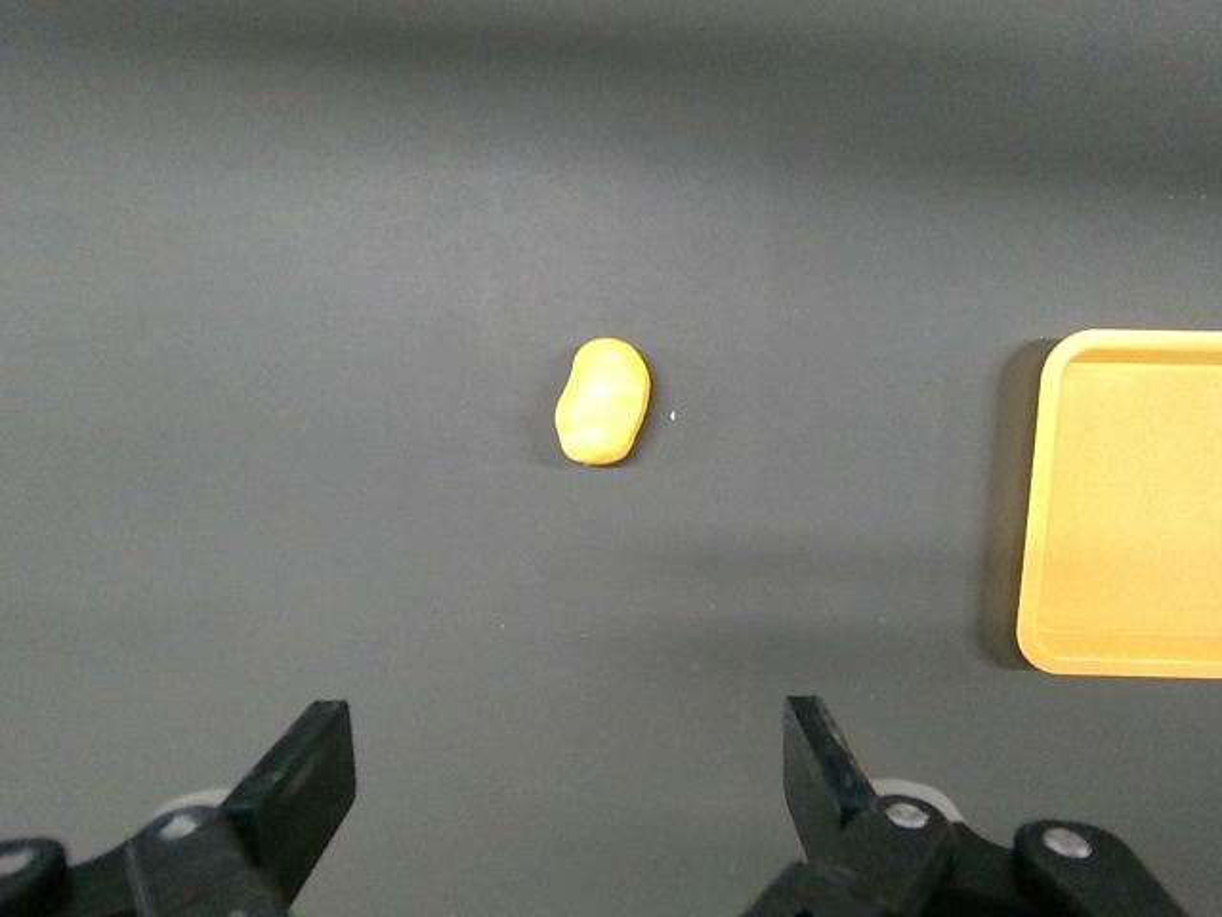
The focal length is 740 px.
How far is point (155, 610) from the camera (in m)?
0.610
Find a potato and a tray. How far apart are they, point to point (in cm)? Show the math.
Potato: pixel (602, 404), depth ≈ 53.0 cm
Tray: pixel (1125, 660), depth ≈ 55.8 cm
Difference in the image plane ≈ 44.2 cm
Depth difference = 55.8 − 53.0 = 2.8 cm
Distance = √(difference in the image plane² + depth difference²) = √(44.2² + 2.8²) = 44.3 cm
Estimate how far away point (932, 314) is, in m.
0.561
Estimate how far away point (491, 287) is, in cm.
56.9
